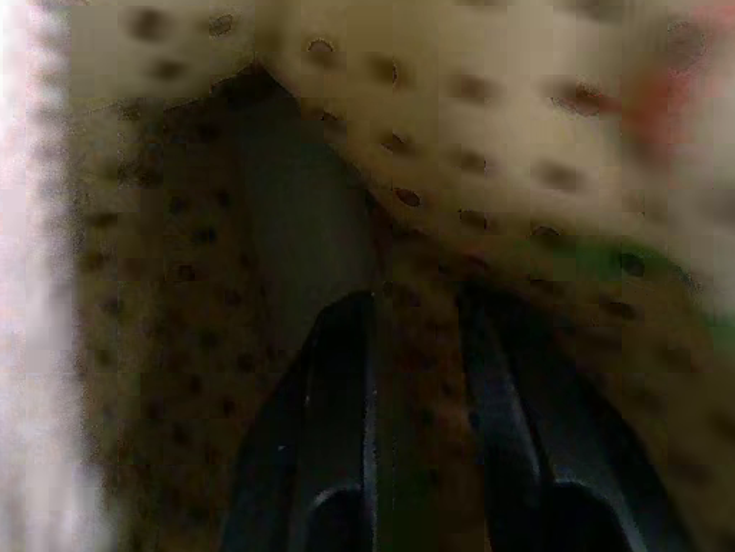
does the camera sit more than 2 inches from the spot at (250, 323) yes
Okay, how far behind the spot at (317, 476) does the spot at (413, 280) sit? 1.5 inches
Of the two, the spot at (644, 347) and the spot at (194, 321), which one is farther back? the spot at (194, 321)
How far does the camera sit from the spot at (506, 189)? 2.8 inches
